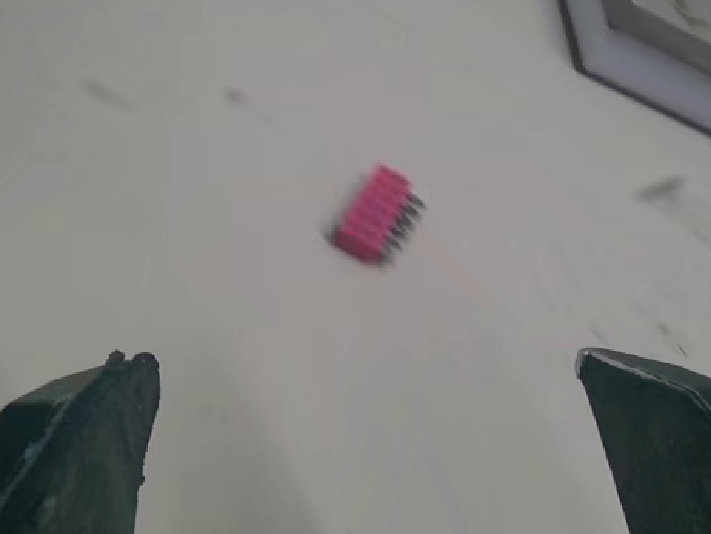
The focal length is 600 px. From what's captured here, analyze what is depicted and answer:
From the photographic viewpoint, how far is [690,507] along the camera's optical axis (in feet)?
0.233

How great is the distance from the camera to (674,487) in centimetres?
7.4

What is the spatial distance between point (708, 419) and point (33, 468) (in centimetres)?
7.3

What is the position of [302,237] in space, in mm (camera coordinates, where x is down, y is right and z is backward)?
(-9, -18, -203)

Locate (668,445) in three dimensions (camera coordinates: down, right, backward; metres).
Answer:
(0.022, 0.039, -0.076)

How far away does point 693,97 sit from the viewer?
1.403 feet

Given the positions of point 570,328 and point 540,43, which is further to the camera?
point 540,43

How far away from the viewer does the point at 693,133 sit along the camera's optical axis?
0.426m

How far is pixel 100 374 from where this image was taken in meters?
0.082

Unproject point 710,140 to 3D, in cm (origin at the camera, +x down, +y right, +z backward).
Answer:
(-8.5, 24.0, -42.9)

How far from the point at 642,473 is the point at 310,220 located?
0.476ft

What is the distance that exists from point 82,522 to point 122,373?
0.025 m

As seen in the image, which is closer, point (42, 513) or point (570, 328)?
point (42, 513)

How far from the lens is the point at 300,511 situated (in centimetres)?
13.9

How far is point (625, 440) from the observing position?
87mm

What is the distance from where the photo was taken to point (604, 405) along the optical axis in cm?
9.5

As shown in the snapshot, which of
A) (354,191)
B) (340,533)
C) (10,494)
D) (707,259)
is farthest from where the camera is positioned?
(707,259)

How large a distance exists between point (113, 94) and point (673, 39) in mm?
397

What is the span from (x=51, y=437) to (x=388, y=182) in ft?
0.586

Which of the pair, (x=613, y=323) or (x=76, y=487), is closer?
(x=76, y=487)

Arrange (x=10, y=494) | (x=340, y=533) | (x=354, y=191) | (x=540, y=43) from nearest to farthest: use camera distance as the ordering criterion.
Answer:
(x=10, y=494)
(x=340, y=533)
(x=354, y=191)
(x=540, y=43)

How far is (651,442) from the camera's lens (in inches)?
3.15

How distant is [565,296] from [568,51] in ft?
0.827
